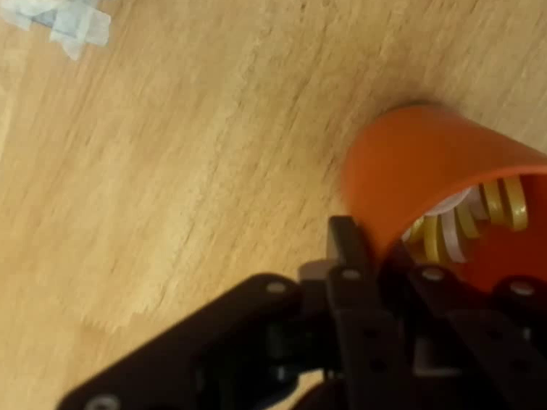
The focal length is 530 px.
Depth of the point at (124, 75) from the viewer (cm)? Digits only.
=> 20.9
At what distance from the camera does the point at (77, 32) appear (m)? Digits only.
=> 0.202
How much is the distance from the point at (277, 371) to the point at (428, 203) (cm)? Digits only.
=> 5.9
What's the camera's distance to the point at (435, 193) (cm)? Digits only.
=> 14.2
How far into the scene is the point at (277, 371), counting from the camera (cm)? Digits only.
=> 12.4
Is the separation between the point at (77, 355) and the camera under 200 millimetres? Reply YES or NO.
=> NO.
